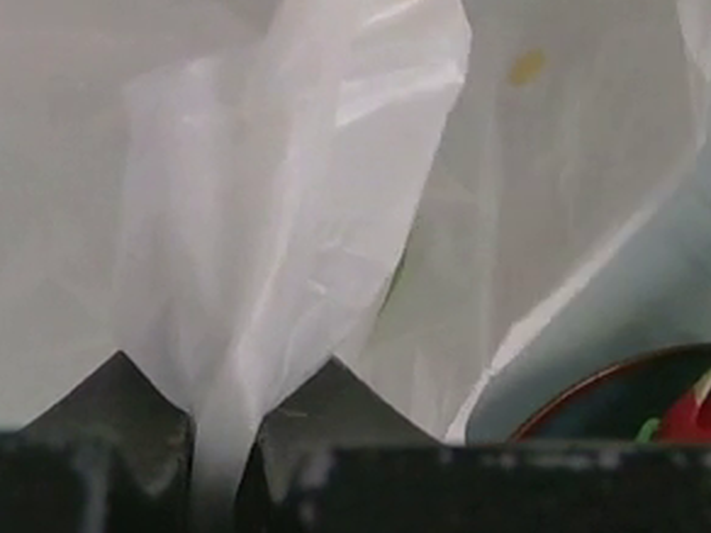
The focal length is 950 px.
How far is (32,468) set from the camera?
3.4 centimetres

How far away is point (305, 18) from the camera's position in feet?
0.34

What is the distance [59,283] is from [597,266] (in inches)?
7.44

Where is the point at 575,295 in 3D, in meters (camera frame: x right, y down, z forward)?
(0.078, 0.009, 0.356)

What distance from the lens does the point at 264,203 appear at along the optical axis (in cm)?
9.8

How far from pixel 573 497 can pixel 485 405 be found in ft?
1.03

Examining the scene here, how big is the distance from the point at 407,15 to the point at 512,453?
3.29 inches

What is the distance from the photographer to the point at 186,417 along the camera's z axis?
85mm

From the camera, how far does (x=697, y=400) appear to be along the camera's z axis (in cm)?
30.7

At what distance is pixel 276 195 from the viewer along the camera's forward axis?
3.84 inches

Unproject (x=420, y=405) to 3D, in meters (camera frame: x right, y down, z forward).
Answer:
(0.021, 0.045, 0.330)

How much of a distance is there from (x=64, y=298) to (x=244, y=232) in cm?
22.9

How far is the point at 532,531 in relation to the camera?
0.03 metres

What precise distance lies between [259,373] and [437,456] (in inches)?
2.28

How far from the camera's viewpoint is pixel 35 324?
310 millimetres

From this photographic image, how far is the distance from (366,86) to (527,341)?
9.87 inches

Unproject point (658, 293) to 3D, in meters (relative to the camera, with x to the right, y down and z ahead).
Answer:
(0.109, 0.009, 0.366)

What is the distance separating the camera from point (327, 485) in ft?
0.12
